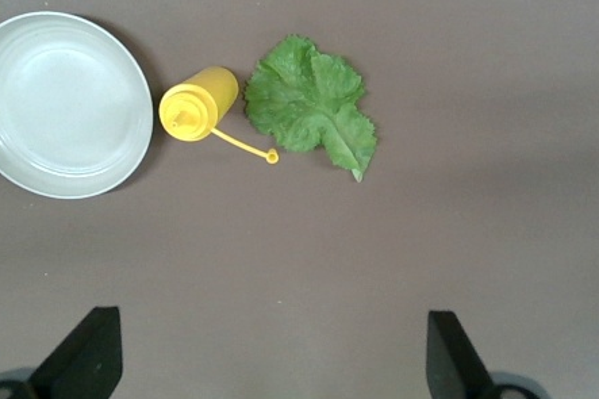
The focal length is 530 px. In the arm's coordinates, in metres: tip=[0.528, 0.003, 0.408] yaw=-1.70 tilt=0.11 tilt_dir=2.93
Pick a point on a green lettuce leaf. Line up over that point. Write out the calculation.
Green lettuce leaf: pixel (302, 92)
Going straight down, the gripper lands at: (302, 106)
Offset right in the image: about 0.000 m
Offset up in the image: about 0.014 m
Image right, in the arm's axes = (cos(yaw), sin(yaw)) = (cos(-1.70), sin(-1.70)) = (-0.129, -0.992)
Image up, in the arm's axes = (-sin(yaw), cos(yaw)) = (0.992, -0.129)
Move = offset right * image right + offset up * image up = 0.000 * (-0.129, -0.992) + 0.014 * (0.992, -0.129) = (0.014, -0.002) m
New position = tip + move = (0.528, 0.003) + (0.014, -0.002) = (0.542, 0.001) m
Distance to move = sqrt(0.014^2 + (-0.002)^2) = 0.014 m
Already lined up (within 0.02 m)? 0.014 < 0.02, so yes
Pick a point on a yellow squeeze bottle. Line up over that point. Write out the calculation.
Yellow squeeze bottle: pixel (196, 103)
Going straight down, the gripper lands at: (302, 106)
Offset right in the image: about -0.079 m
Offset up in the image: about 0.026 m
Image right, in the arm's axes = (cos(yaw), sin(yaw)) = (cos(-1.70), sin(-1.70)) = (-0.129, -0.992)
Image up, in the arm's axes = (-sin(yaw), cos(yaw)) = (0.992, -0.129)
Move = offset right * image right + offset up * image up = -0.079 * (-0.129, -0.992) + 0.026 * (0.992, -0.129) = (0.036, 0.075) m
New position = tip + move = (0.528, 0.003) + (0.036, 0.075) = (0.564, 0.078) m
Distance to move = sqrt(0.036^2 + 0.075^2) = 0.083 m
Already lined up (within 0.02 m)? 0.083 >= 0.02, so no
